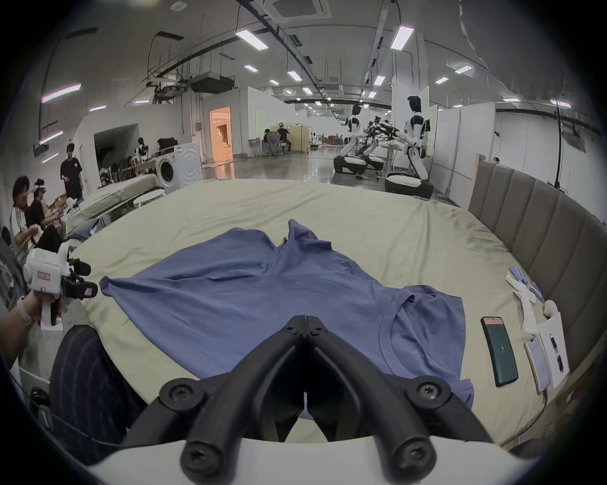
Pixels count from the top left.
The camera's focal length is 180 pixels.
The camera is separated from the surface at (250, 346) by 228 mm.
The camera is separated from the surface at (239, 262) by 381 mm.
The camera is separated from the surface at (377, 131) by 3213 mm.
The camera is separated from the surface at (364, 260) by 414 mm.
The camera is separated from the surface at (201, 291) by 305 mm.
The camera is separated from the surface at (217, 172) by 4311 mm.
